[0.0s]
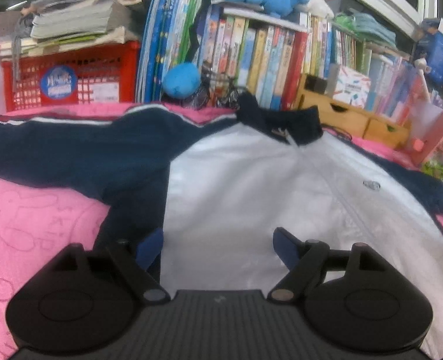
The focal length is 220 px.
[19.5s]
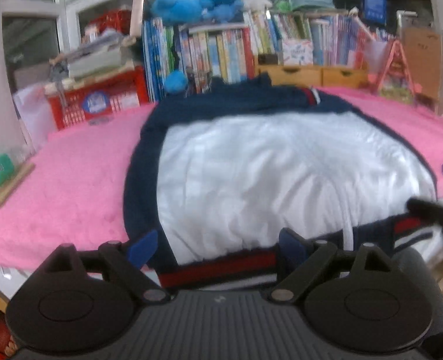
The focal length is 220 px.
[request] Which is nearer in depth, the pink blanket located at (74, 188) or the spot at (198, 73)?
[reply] The pink blanket located at (74, 188)
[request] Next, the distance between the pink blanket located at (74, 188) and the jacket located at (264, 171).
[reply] 10.3 inches
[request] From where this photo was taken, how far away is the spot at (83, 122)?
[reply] 23.6 inches
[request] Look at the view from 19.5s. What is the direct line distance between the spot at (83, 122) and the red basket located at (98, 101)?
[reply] 3.4 inches
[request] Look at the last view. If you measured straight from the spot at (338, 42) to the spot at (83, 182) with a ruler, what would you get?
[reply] 35.8 inches
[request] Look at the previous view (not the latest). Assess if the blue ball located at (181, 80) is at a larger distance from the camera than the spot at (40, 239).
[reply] Yes
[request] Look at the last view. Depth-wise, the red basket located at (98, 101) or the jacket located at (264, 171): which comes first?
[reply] The jacket
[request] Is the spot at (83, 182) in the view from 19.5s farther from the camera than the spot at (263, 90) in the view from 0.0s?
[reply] No
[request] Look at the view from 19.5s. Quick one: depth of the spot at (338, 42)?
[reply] 24.7 inches
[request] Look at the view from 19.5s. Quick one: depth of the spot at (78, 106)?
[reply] 23.3 inches
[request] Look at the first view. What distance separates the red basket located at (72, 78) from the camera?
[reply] 13.1 inches
